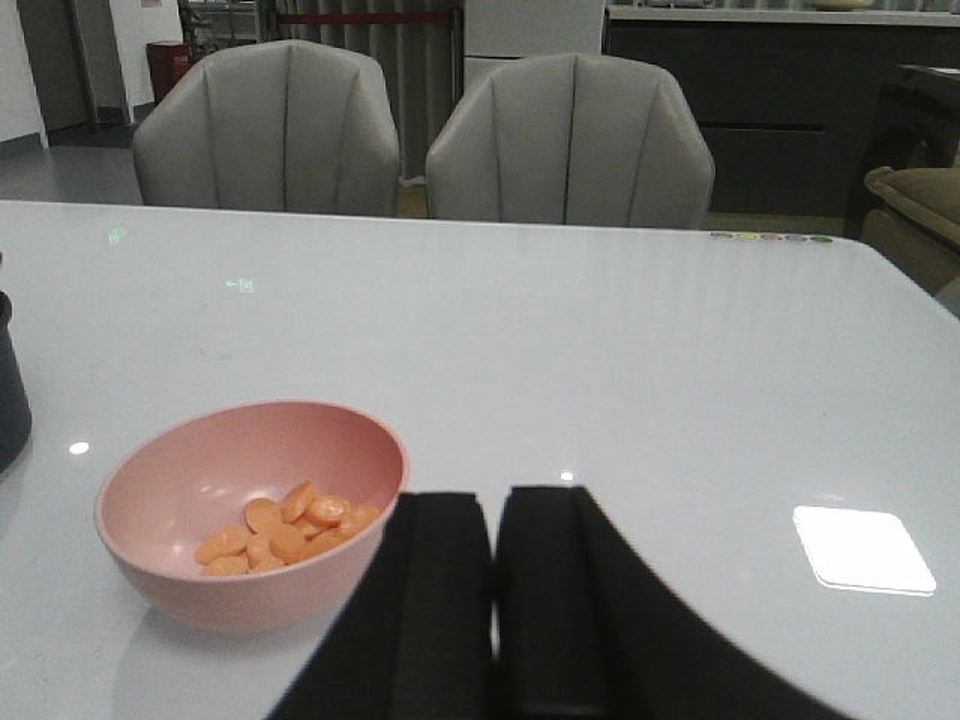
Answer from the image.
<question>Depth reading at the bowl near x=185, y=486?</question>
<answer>36.9 centimeters.</answer>
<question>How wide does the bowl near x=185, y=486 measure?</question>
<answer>12.5 centimeters.</answer>
